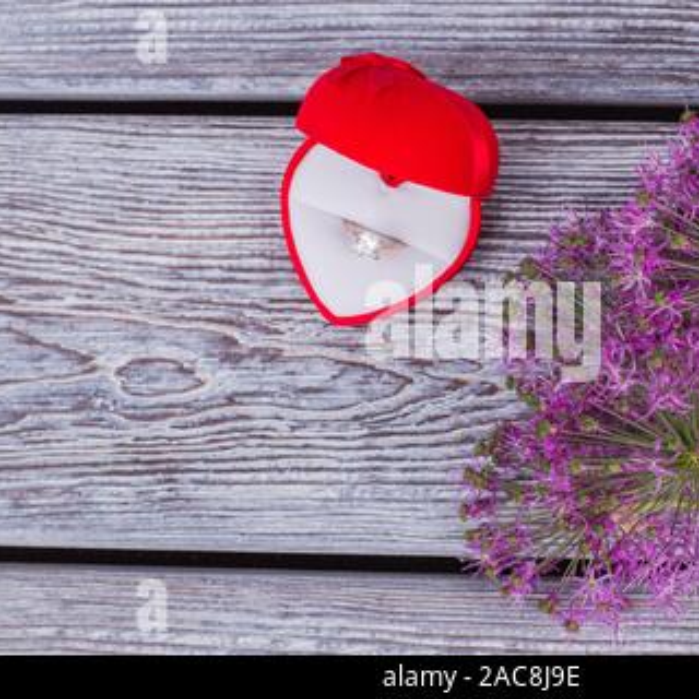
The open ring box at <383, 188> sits 456 millimeters from the camera.
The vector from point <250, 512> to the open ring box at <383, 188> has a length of 106 millimeters.
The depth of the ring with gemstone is 455 millimeters.
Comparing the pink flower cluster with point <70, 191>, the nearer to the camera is the pink flower cluster.
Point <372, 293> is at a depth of 461 millimeters.
